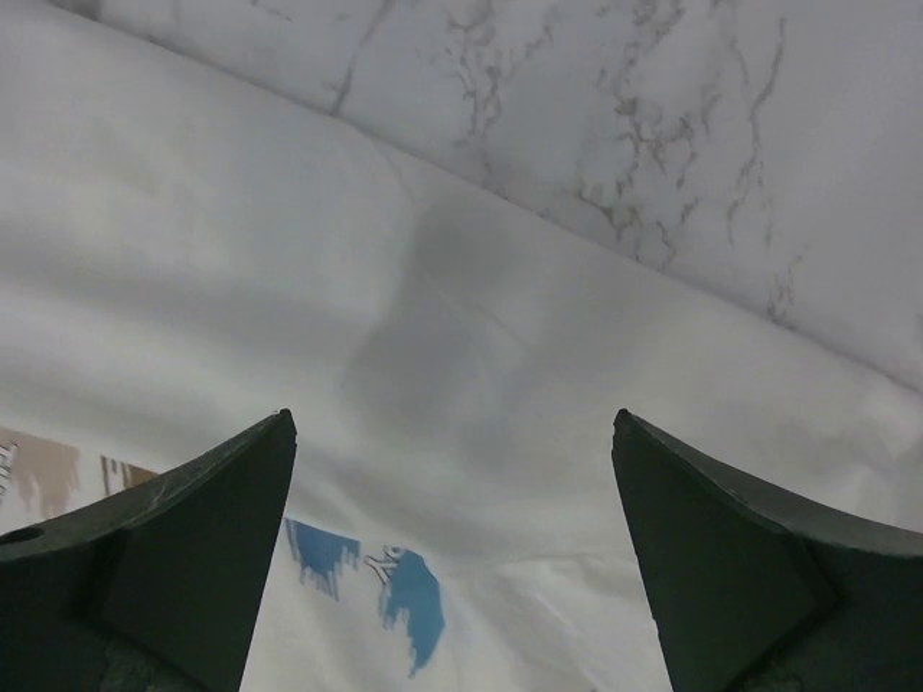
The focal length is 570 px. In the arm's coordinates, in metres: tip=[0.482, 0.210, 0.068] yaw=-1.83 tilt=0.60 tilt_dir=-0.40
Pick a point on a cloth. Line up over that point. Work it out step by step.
Cloth: pixel (222, 258)
Where the gripper would land: (439, 370)
Gap right in the picture ≈ -0.068 m
Gap up in the picture ≈ 0.040 m
Picture right, in the arm's axes = (cos(yaw), sin(yaw)) = (cos(-1.83), sin(-1.83)) = (-0.256, -0.967)
Picture up, in the arm's axes = (-sin(yaw), cos(yaw)) = (0.967, -0.256)
Move = gap right * picture right + gap up * picture up = -0.068 * (-0.256, -0.967) + 0.040 * (0.967, -0.256) = (0.056, 0.056) m
Goal = tip + move = (0.482, 0.210) + (0.056, 0.056) = (0.538, 0.266) m
Distance to move = sqrt(0.056^2 + 0.056^2) = 0.079 m
Already lined up (within 0.02 m)? 0.079 >= 0.02, so no
